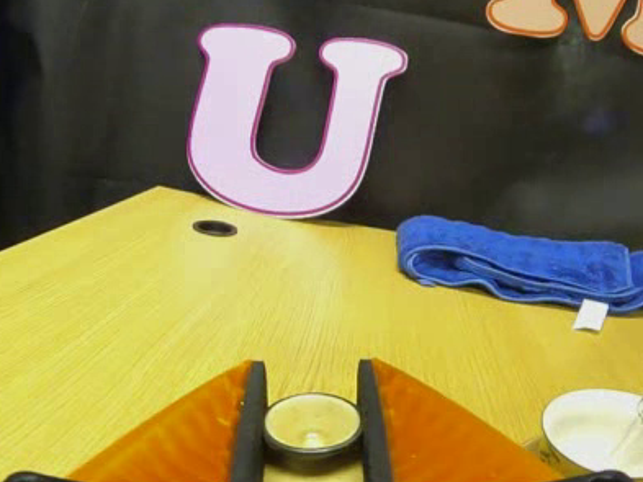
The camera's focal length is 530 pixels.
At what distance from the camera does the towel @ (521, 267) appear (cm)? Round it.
Estimated at 57 cm.
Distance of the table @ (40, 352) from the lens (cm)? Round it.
I'd estimate 30 cm.
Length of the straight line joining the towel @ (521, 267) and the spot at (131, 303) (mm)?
About 410 mm.
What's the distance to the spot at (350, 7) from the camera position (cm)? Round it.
Roughly 67 cm.
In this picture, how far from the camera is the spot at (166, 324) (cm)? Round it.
Around 38 cm.
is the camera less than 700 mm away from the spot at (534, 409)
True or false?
true
